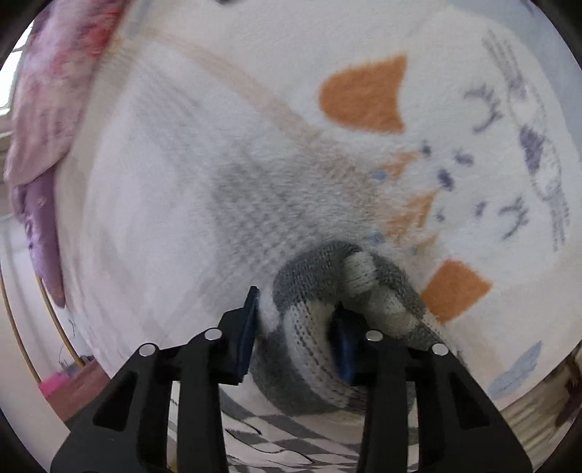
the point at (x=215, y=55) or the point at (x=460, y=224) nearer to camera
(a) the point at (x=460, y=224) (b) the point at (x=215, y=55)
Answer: a
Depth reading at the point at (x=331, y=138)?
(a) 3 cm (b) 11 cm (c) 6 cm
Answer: b
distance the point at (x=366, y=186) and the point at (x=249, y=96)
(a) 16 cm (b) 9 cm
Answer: b
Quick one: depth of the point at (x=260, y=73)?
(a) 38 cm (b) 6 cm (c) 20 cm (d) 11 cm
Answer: d
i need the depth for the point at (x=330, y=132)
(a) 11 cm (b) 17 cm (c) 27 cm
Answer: a
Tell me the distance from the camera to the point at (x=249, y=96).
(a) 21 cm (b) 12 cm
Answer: b
